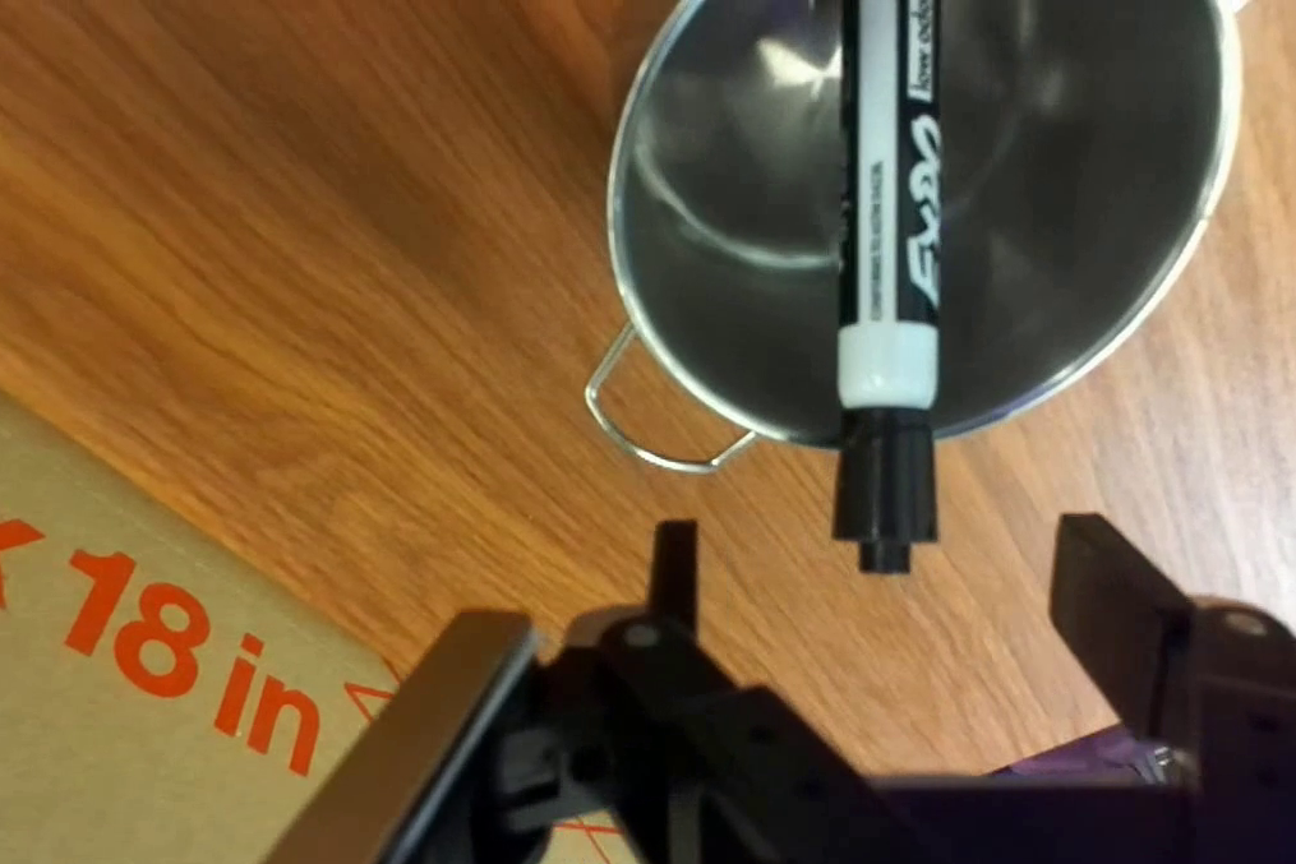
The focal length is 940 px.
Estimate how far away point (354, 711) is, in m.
0.293
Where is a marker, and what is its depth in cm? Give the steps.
Pixel: (876, 84)
Opposite edges: (842, 285), (939, 286)
Span in pixels = √((939 - 842)² + (286 - 285)²) = 97 px
True span ≈ 1.5 cm
Distance = focal length × true span / span in pixels = 940 × 1.5 / 97 = 14.5 cm
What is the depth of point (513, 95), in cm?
19.3
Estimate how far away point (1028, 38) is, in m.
0.175
